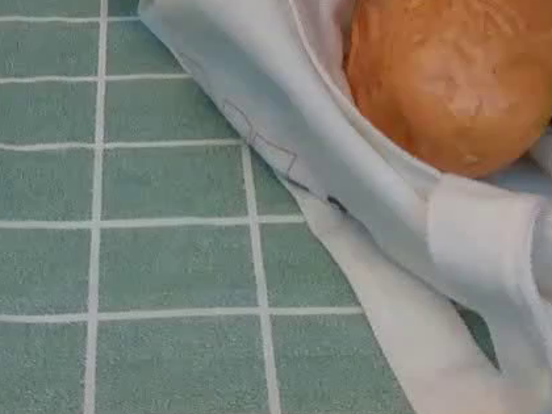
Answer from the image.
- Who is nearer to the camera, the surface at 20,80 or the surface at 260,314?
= surface at 260,314
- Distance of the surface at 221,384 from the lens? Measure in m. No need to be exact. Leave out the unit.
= 0.30
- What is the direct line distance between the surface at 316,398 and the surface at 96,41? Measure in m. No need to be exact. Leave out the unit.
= 0.18
